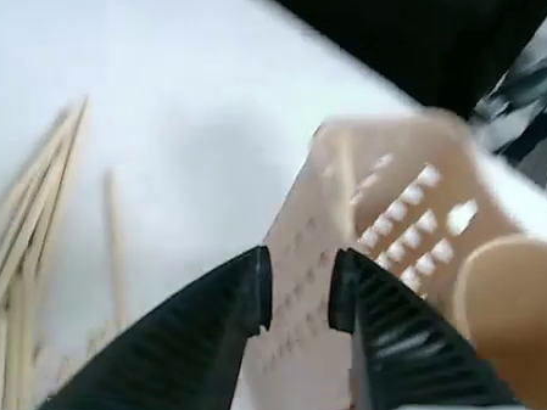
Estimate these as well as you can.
> Can you tell how far the basket near (x=397, y=208) is from the camera (cm)?
26.7
> How far away from the viewer does the surface at (x=487, y=194) sit (cm)?
21.8
> I'd like to know the distance between the surface at (x=345, y=110) and the basket near (x=397, y=208). Give it in cm.
18.9
> What's the depth to the surface at (x=105, y=231) (cm)?
33.2
> The surface at (x=417, y=309): more than 30 cm from the lens or not? (Y/N)
N.
